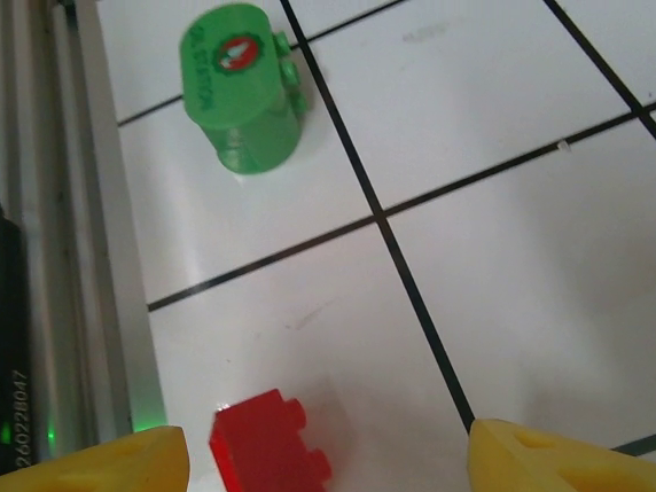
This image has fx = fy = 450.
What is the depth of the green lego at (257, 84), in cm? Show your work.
Physical size ≈ 4.4 cm
Edge pixels: (185, 103), (298, 75)
Apparent size = √((298 - 185)² + (103 - 75)²) = 116 px
Distance = focal length × physical size / apparent size = 450 × 4.4 / 116 = 17.1 cm
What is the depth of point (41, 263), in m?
0.195
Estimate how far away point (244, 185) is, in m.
0.189
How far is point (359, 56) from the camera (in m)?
0.199
